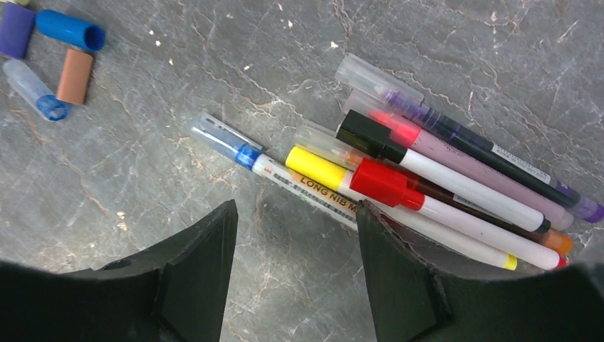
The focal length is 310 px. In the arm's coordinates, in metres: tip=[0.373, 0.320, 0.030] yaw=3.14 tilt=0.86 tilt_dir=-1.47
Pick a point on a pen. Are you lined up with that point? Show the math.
Pen: pixel (407, 135)
Spot straight below the gripper: (301, 201)
Gap right in the image ≈ 0.053 m
Gap up in the image ≈ 0.034 m
Image right, in the arm's axes = (cos(yaw), sin(yaw)) = (cos(3.14), sin(3.14)) = (-1.000, 0.002)
Image up, in the arm's axes = (-sin(yaw), cos(yaw)) = (-0.002, -1.000)
Move = gap right * image right + gap up * image up = 0.053 * (-1.000, 0.002) + 0.034 * (-0.002, -1.000) = (-0.053, -0.034) m
Target = tip + move = (0.373, 0.320) + (-0.053, -0.034) = (0.320, 0.286) m
Distance to move = sqrt((-0.053)^2 + (-0.034)^2) = 0.063 m
Lined up (within 0.02 m)? 0.063 >= 0.02, so no
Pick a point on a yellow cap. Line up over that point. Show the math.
Yellow cap: pixel (327, 174)
Spot straight below the gripper: (301, 201)
Gap right in the image ≈ 0.015 m
Gap up in the image ≈ 0.015 m
Image right, in the arm's axes = (cos(yaw), sin(yaw)) = (cos(3.14), sin(3.14)) = (-1.000, 0.002)
Image up, in the arm's axes = (-sin(yaw), cos(yaw)) = (-0.002, -1.000)
Move = gap right * image right + gap up * image up = 0.015 * (-1.000, 0.002) + 0.015 * (-0.002, -1.000) = (-0.015, -0.015) m
Target = tip + move = (0.373, 0.320) + (-0.015, -0.015) = (0.358, 0.305) m
Distance to move = sqrt((-0.015)^2 + (-0.015)^2) = 0.021 m
Lined up already (within 0.02 m)? 0.021 >= 0.02, so no
